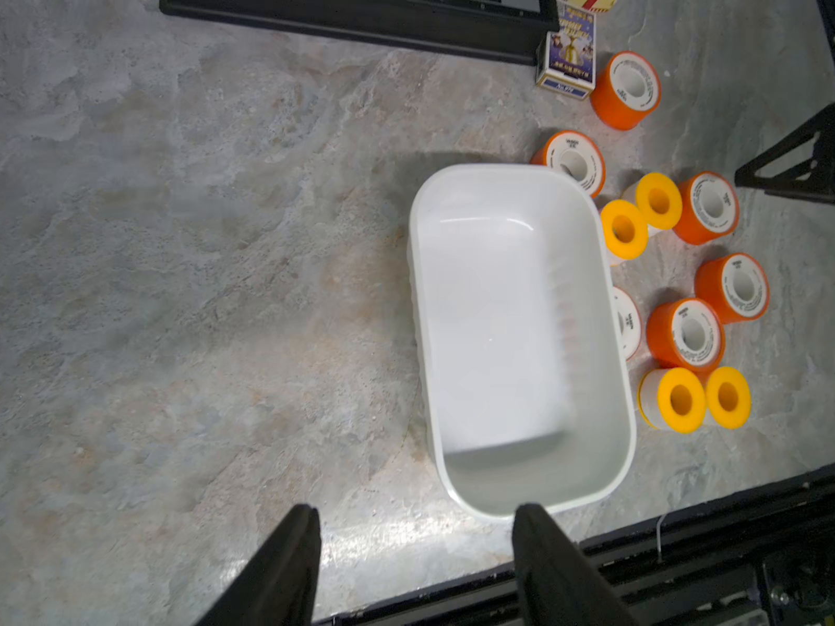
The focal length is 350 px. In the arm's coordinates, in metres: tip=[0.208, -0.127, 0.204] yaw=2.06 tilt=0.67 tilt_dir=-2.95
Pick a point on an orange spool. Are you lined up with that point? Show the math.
Orange spool: pixel (686, 337)
Spot straight below the gripper: (363, 426)
Error right in the image ≈ 0.333 m
Error up in the image ≈ 0.075 m
Image right, in the arm's axes = (cos(yaw), sin(yaw)) = (cos(2.06), sin(2.06)) = (-0.470, 0.883)
Image up, in the arm's axes = (-sin(yaw), cos(yaw)) = (-0.883, -0.470)
Move = error right × image right + error up × image up = 0.333 × (-0.470, 0.883) + 0.075 × (-0.883, -0.470) = (-0.223, 0.259) m
New position = tip + move = (0.208, -0.127) + (-0.223, 0.259) = (-0.015, 0.132) m
Distance to move = √((-0.223)² + 0.259²) = 0.342 m
Lined up (within 0.02 m)? 0.342 ≥ 0.02, so no
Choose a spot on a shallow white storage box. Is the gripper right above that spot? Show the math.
Shallow white storage box: pixel (522, 363)
Spot straight below the gripper: (363, 426)
Error right in the image ≈ 0.143 m
Error up in the image ≈ 0.048 m
Image right, in the arm's axes = (cos(yaw), sin(yaw)) = (cos(2.06), sin(2.06)) = (-0.470, 0.883)
Image up, in the arm's axes = (-sin(yaw), cos(yaw)) = (-0.883, -0.470)
Move = error right × image right + error up × image up = 0.143 × (-0.470, 0.883) + 0.048 × (-0.883, -0.470) = (-0.110, 0.104) m
New position = tip + move = (0.208, -0.127) + (-0.110, 0.104) = (0.098, -0.023) m
Distance to move = √((-0.110)² + 0.104²) = 0.151 m
Lined up (within 0.02 m)? 0.151 ≥ 0.02, so no
